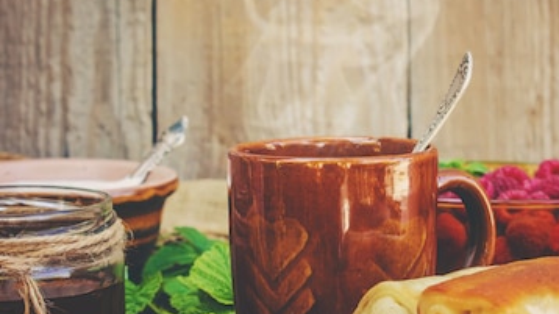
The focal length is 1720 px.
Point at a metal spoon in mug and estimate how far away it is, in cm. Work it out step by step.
Pixel: (448, 102)
Edge pixels: (420, 150), (472, 55)
Span in the image = √((472 − 420)² + (150 − 55)²) = 108 px
Physical span ≈ 4.3 cm
Depth = focal length × physical span / span in the image = 1720 × 4.3 / 108 = 68.5 cm
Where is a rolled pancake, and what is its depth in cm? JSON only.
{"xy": [520, 308], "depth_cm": 57.2}
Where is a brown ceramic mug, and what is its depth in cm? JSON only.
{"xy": [331, 253], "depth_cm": 65.0}
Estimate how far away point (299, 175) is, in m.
0.644
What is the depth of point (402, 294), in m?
0.611
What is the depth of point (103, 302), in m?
0.686
